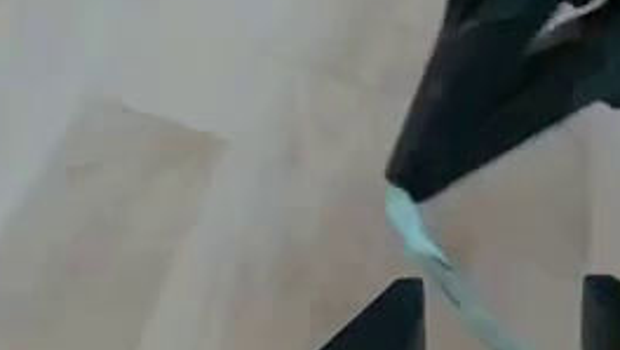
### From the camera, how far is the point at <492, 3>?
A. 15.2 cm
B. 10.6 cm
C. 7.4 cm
A. 15.2 cm

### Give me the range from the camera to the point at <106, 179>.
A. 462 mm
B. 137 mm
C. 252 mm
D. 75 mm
C. 252 mm

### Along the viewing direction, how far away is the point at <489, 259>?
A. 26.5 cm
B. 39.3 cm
A. 26.5 cm

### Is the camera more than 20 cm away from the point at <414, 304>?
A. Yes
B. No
B. No

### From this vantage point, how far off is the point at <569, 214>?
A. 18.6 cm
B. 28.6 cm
B. 28.6 cm

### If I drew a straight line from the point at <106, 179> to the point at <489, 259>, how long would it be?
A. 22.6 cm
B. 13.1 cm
B. 13.1 cm

